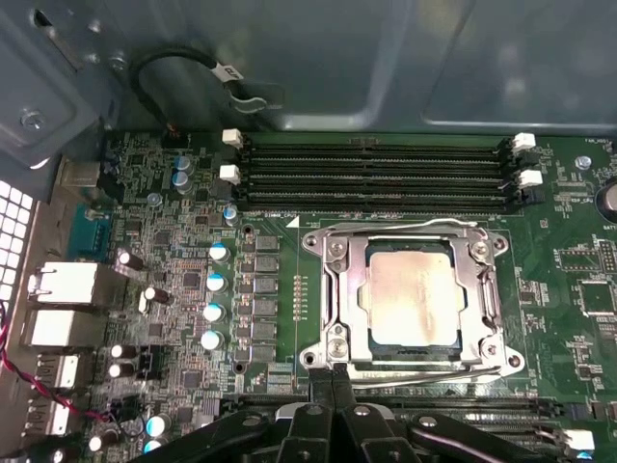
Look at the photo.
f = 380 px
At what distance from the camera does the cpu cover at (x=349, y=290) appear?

7.0 inches.

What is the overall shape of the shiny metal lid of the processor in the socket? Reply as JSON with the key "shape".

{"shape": "rectangular"}

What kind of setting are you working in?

Inside an open computer case

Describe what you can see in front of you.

I'm looking down at a green motherboard mounted inside a grey metal computer case, with a processor held in a silver metal socket frame. Black memory slots with white end clips run above and below the socket, and metal connector ports line the left side. My black gripper reaches in from the bottom edge, close to the socket.

